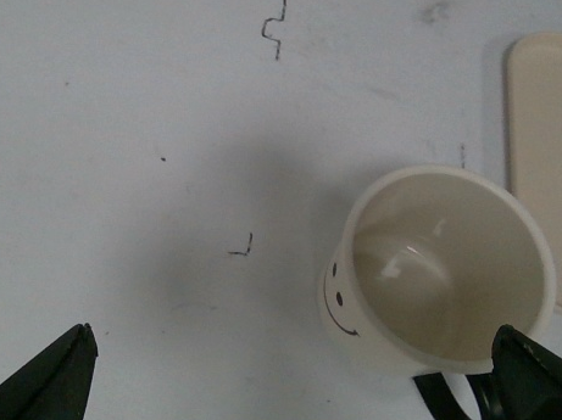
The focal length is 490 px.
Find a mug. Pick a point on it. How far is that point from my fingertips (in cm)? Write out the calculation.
Where the fingertips would meet: pixel (282, 328), depth ≈ 10.2 cm
Mug: pixel (441, 261), depth ≈ 29.5 cm
Ahead = object depth - fingertip depth = 29.5 - 10.2 = 19.3 cm
Right of the fingertips ≈ 11.4 cm
Down from the fingertips ≈ 0.0 cm
Total distance = √(ahead² + right² + down²) = √(19.3² + 11.4² + 0.0²) = 22.4 cm
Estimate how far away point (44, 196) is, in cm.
30.4
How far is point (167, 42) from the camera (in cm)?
35.6
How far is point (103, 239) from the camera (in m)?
0.295
